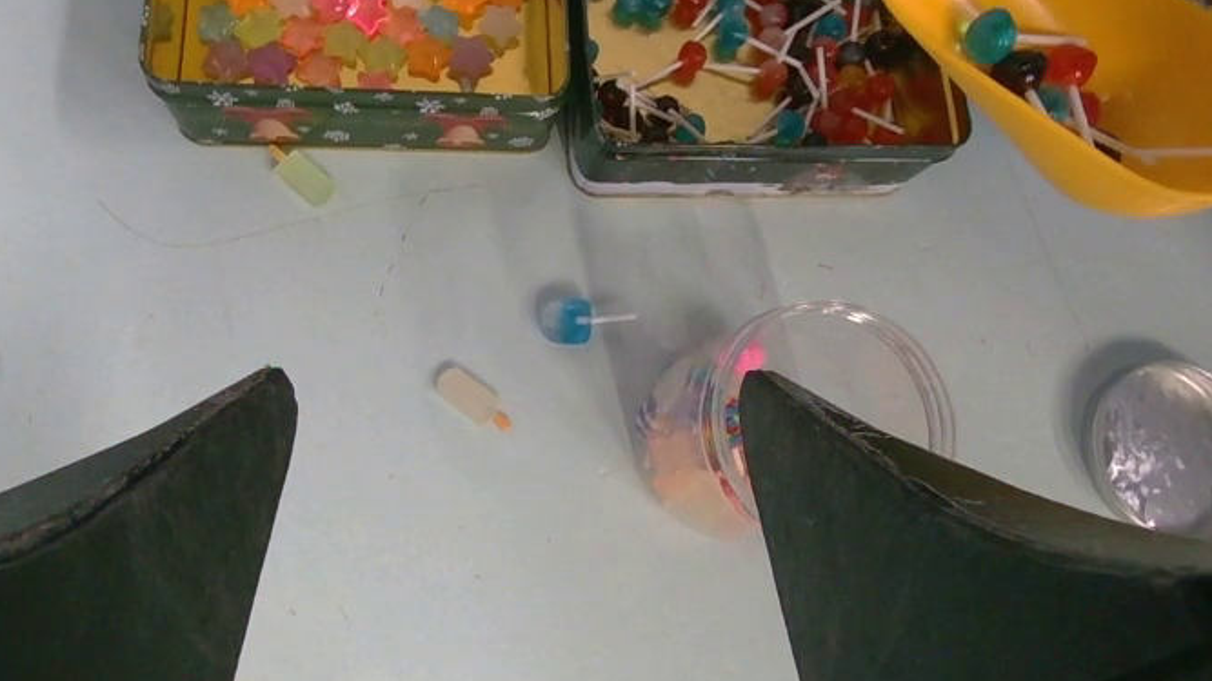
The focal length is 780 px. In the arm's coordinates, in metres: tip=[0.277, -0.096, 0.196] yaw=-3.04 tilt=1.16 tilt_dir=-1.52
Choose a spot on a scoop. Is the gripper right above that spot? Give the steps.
Scoop: pixel (1187, 82)
Where the gripper would land: (462, 458)
Gap right in the image ≈ 0.200 m
Gap up in the image ≈ 0.096 m
Image right, in the arm's axes = (cos(yaw), sin(yaw)) = (cos(-3.04), sin(-3.04)) = (-0.995, -0.101)
Image up, in the arm's axes = (-sin(yaw), cos(yaw)) = (0.101, -0.995)
Move = gap right × image right + gap up × image up = 0.200 × (-0.995, -0.101) + 0.096 × (0.101, -0.995) = (-0.189, -0.116) m
Target = tip + move = (0.277, -0.096) + (-0.189, -0.116) = (0.088, -0.212) m
Length of the move = √((-0.189)² + (-0.116)²) = 0.222 m
Lined up (within 0.02 m)? 0.222 ≥ 0.02, so no
